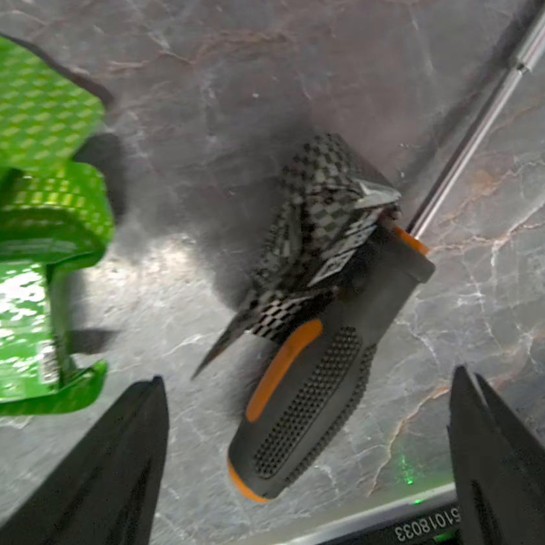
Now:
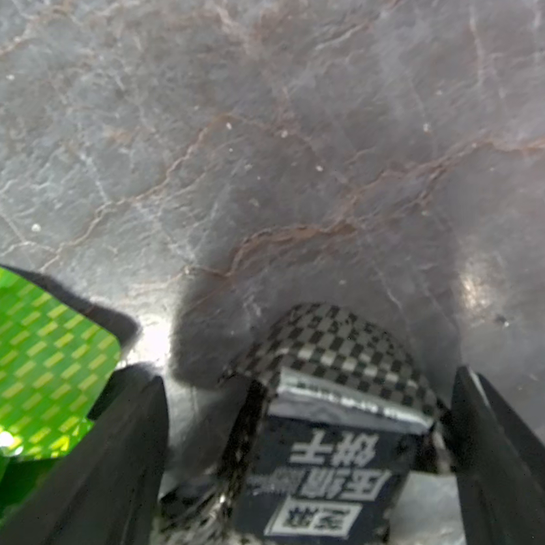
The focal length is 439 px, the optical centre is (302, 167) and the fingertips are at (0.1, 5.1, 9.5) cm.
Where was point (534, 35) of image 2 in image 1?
out of view
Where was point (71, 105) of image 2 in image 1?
out of view
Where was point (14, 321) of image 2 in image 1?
[10, 71]
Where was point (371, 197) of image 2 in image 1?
[300, 18]
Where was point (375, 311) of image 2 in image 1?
[294, 103]
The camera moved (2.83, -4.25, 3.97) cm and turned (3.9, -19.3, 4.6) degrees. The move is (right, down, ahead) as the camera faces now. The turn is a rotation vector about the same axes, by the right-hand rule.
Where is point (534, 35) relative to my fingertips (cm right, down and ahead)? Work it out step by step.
Match in image 1: out of view, so can't triangulate
Depth ≈ 8.9 cm
Right of the camera ≈ 4.7 cm
Down from the camera ≈ -2.5 cm
Offset = (right, down, depth) − fingertips = (4.7, -2.5, 8.9) − (0.1, 5.1, 9.5) = (4.6, -7.6, -0.6) cm
Between the fingers? no
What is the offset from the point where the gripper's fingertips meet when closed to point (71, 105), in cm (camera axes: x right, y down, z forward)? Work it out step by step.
Match in image 1: out of view, so can't triangulate
Depth ≈ 9.7 cm
Right of the camera = (x − centre x) × depth ÷ focal length = (71 − 302) × 9.7 ÷ 439 = -5.1 cm
Down from the camera = (y − centre y) × depth ÷ focal length = (105 − 167) × 9.7 ÷ 439 = -1.4 cm
Offset = (right, down, depth) − fingertips = (-5.1, -1.4, 9.7) − (0.1, 5.1, 9.5) = (-5.2, -6.5, 0.2) cm
Between the fingers? no
